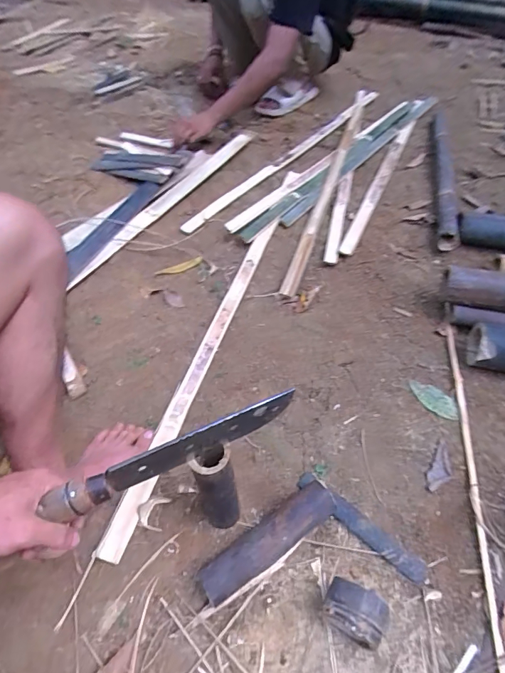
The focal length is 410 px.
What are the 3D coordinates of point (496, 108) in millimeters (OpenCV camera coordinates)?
(917, -855, 1545)

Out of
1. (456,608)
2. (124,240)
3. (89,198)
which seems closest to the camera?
(456,608)

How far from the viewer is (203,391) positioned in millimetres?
788

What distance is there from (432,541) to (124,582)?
462 millimetres

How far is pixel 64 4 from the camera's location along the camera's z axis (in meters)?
2.04

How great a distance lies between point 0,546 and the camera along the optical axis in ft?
1.16

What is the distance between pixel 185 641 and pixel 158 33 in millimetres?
2003

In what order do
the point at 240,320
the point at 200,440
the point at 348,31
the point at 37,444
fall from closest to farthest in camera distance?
the point at 200,440
the point at 37,444
the point at 240,320
the point at 348,31

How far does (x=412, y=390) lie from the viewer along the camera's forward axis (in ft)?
2.53

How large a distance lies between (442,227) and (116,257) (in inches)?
30.92

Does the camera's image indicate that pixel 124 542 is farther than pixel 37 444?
Yes

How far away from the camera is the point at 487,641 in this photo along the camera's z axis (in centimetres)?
54.1

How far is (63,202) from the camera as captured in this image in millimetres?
1123

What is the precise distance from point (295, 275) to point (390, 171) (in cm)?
55.0

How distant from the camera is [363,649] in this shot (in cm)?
54.4

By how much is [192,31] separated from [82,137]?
877 millimetres

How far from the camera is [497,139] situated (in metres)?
1.42

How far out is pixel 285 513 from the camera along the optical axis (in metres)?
0.60

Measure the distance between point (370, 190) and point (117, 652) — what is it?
1132 millimetres

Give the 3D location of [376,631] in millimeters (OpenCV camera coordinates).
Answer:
(151, 358, 500)

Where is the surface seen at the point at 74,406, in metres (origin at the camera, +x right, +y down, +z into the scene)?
(-0.331, 0.130, 0.764)

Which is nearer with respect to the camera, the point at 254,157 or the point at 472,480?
the point at 472,480

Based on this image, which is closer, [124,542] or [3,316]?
[3,316]
